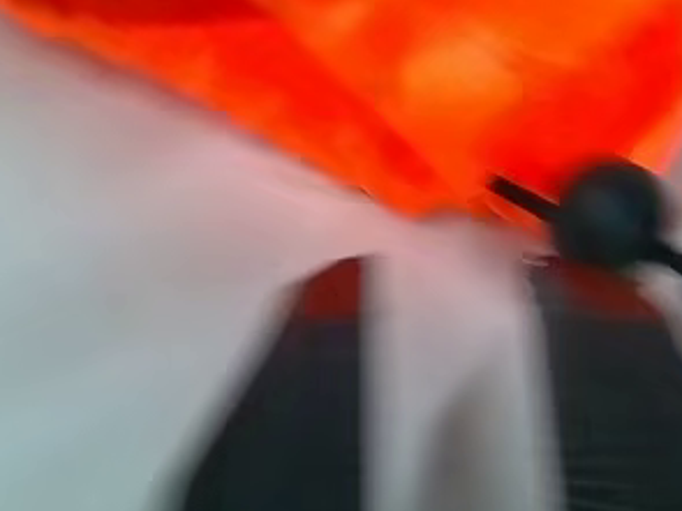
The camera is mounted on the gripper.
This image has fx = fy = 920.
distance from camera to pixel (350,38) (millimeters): 126
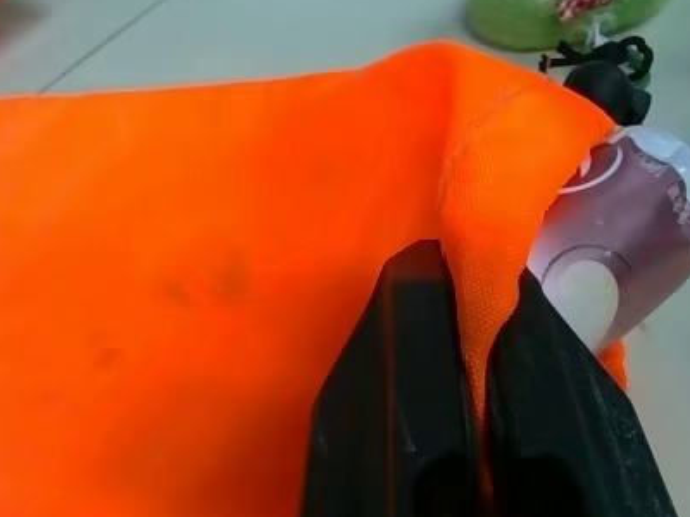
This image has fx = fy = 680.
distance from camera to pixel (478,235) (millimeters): 77
